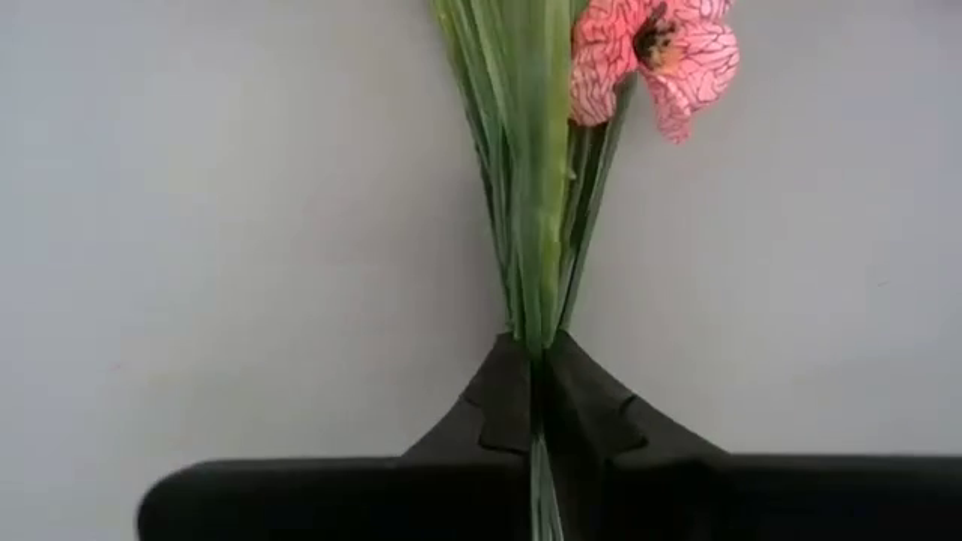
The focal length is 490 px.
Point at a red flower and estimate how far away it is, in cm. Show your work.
Pixel: (666, 38)
Edges: (573, 71), (735, 71)
Span in pixels = 735 - 573 = 162 px
Physical span ~ 3.2 cm
Depth = focal length * physical span / span in pixels = 490 * 3.2 / 162 = 9.7 cm
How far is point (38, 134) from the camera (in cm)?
9.2
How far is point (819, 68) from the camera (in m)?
0.109
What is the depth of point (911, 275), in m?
0.114
